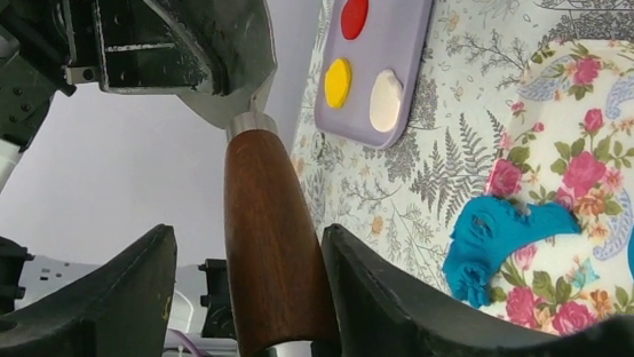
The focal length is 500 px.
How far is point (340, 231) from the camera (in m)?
0.131
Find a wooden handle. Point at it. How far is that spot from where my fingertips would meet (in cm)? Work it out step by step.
Where the fingertips would meet: pixel (248, 233), depth ≈ 14.9 cm
Wooden handle: pixel (275, 259), depth ≈ 11.8 cm
Ahead = object depth − fingertip depth = 11.8 − 14.9 = -3.1 cm
Right of the fingertips ≈ 0.7 cm
Down from the fingertips ≈ 0.2 cm
Distance = √(ahead² + right² + down²) = √((-3.1)² + 0.7² + 0.2²) = 3.2 cm
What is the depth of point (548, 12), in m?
0.323
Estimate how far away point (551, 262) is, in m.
0.295
